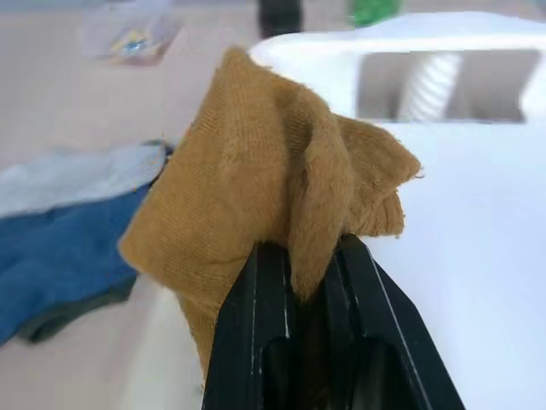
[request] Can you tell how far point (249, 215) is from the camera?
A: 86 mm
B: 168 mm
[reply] A
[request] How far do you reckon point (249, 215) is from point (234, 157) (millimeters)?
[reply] 15 mm
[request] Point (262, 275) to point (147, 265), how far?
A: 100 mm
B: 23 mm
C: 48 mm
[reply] C
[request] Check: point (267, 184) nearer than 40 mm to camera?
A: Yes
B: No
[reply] B
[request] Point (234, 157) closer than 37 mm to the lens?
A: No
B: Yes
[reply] A
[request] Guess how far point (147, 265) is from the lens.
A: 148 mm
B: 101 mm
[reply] B
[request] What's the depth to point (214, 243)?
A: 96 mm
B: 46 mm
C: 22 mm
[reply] A
